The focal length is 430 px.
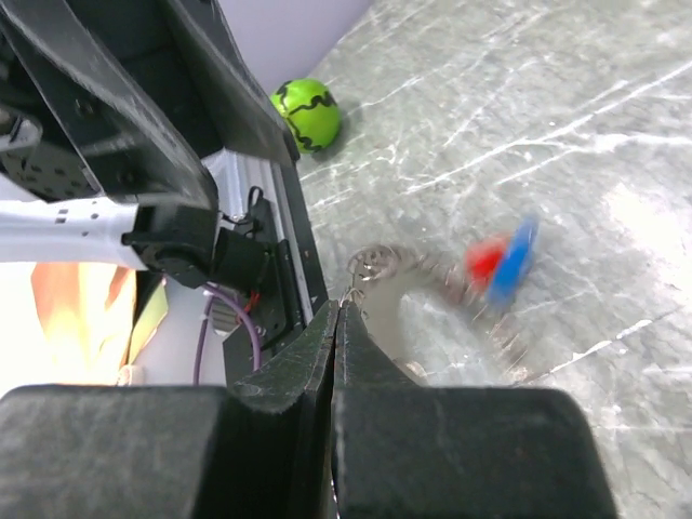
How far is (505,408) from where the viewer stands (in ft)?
0.107

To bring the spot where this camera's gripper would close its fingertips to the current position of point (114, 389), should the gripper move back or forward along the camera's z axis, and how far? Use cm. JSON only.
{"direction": "back", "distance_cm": 11.5}

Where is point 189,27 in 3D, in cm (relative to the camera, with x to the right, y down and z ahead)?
(-6.3, -8.9, 16.2)

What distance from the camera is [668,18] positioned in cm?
28.2

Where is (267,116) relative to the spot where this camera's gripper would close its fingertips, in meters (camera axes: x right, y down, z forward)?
(-0.025, -0.068, 0.000)

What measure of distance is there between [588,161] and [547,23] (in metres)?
0.144

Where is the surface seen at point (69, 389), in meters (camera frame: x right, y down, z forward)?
(-0.023, 0.011, 0.035)

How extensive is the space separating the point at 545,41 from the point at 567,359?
256 millimetres

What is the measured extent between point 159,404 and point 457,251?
31.5cm

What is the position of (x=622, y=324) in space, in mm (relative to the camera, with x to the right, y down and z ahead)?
(153, 39, 241)

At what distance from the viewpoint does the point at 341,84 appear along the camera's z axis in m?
0.536

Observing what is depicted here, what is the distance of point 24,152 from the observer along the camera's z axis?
0.265m

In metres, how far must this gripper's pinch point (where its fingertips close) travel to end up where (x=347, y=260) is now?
0.266

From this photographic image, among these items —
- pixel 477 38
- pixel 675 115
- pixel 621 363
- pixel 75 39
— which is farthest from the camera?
pixel 477 38

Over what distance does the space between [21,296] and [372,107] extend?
859 mm

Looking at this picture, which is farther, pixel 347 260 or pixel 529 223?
pixel 347 260

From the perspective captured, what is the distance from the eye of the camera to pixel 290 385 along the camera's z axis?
7.7 centimetres

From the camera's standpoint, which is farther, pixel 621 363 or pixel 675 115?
pixel 675 115

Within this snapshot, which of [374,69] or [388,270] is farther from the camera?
[374,69]

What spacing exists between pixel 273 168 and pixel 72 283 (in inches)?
19.28

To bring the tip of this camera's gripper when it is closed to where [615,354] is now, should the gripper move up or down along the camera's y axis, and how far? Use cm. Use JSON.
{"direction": "down", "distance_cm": 3.6}

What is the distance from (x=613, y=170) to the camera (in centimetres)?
27.3

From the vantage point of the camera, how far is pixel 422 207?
0.374 metres

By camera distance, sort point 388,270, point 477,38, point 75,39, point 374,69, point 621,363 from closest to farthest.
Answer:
point 75,39 < point 621,363 < point 388,270 < point 477,38 < point 374,69

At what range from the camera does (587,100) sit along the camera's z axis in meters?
0.302

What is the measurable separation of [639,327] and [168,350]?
0.565 m

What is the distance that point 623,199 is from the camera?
0.263 metres
